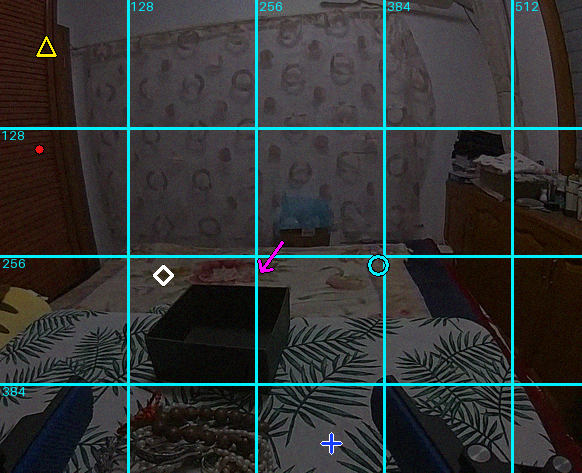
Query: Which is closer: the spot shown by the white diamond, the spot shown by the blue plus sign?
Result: The spot shown by the blue plus sign sits closer.
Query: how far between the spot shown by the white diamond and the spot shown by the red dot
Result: Around 74.3 centimetres, point to point.
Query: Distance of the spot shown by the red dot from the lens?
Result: Its depth is about 106.7 centimetres.
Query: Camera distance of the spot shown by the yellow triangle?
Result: The spot shown by the yellow triangle sits about 102.7 centimetres away.
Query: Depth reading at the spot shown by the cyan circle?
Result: Close to 137.4 centimetres.
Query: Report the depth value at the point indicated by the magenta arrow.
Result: Approximately 133.6 centimetres.
